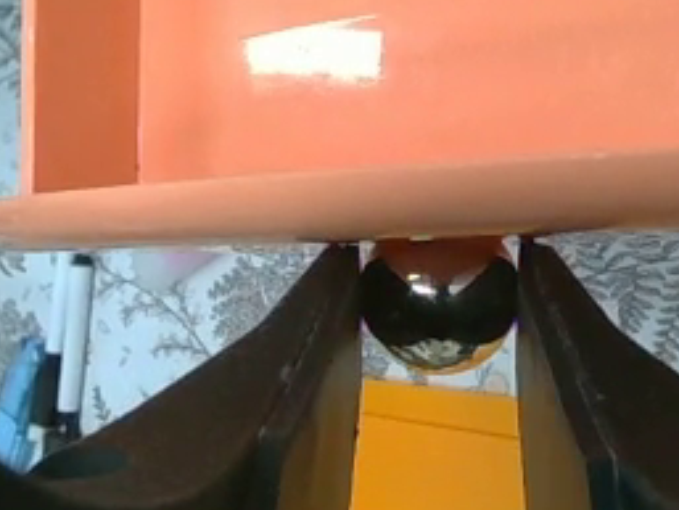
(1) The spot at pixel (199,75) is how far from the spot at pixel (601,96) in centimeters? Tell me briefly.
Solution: Around 8.7 centimeters, point to point.
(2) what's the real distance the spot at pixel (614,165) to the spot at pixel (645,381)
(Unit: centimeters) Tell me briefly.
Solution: About 2.4 centimeters.
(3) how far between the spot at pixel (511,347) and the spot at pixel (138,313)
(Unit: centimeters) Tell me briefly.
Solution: Roughly 18.5 centimeters.
